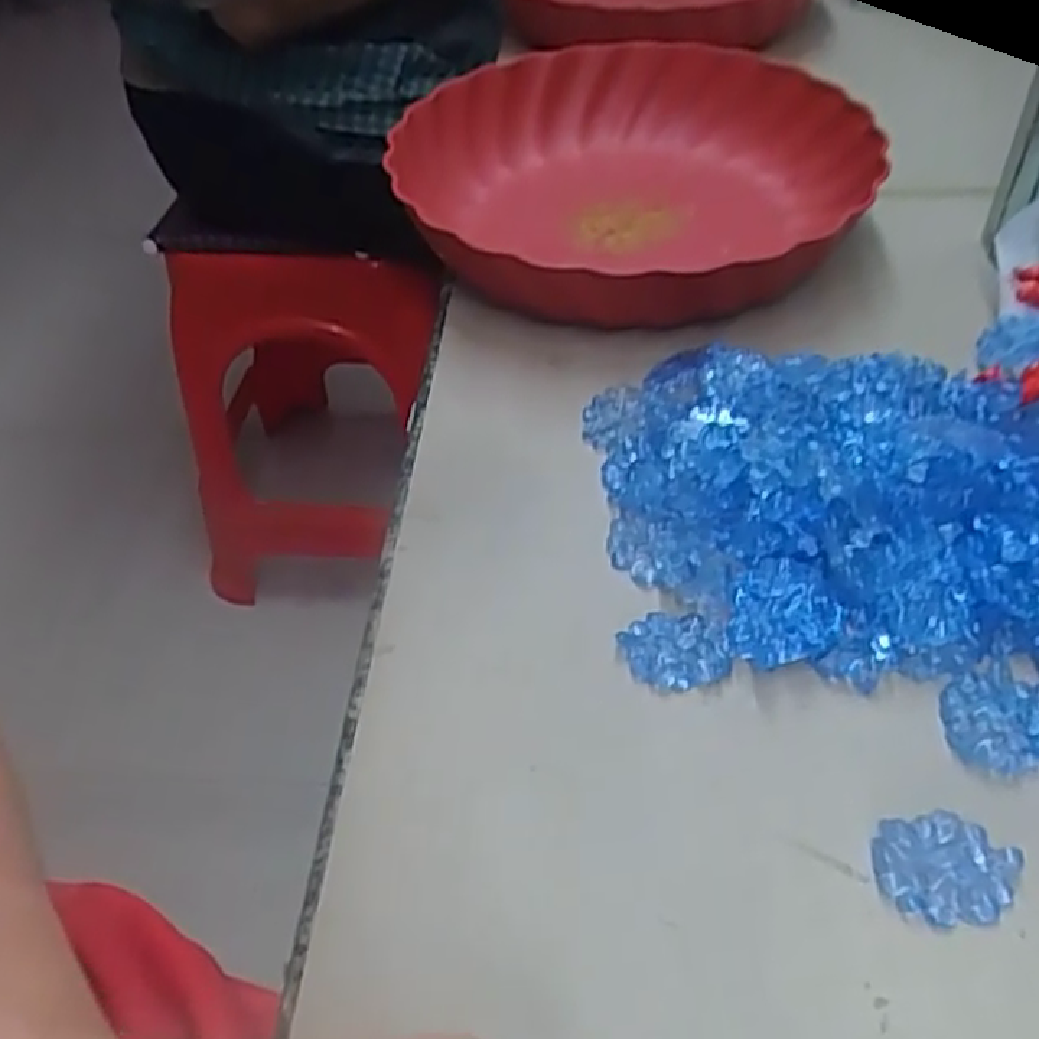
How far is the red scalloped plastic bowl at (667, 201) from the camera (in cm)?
49.6
